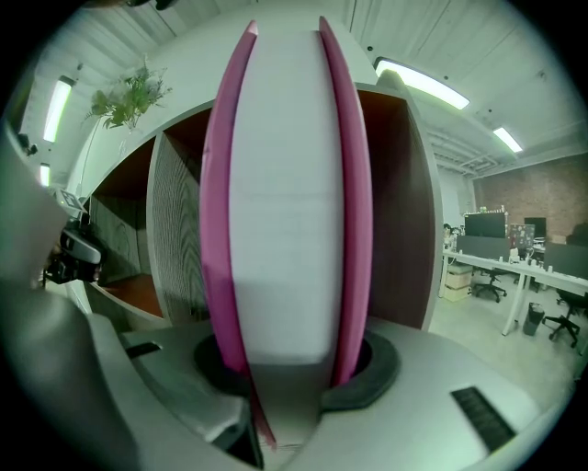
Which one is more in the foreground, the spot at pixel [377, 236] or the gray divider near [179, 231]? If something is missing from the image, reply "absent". the gray divider near [179, 231]
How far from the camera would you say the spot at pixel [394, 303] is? 5.2 inches
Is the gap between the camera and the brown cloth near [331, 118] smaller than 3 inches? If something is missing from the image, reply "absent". absent
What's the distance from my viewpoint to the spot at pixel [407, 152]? 3.8 inches
